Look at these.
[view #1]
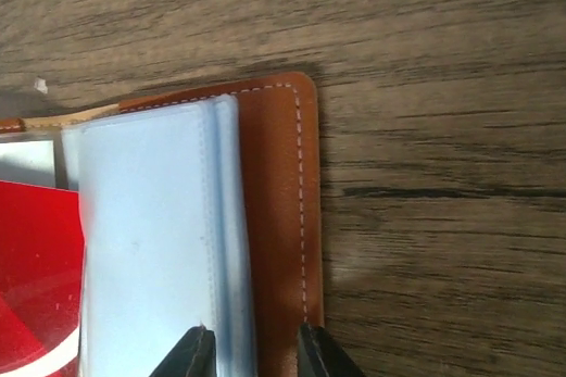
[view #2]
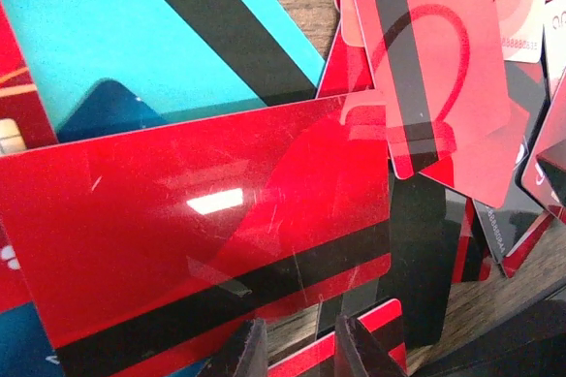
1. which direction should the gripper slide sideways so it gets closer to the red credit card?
left
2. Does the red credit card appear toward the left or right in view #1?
left
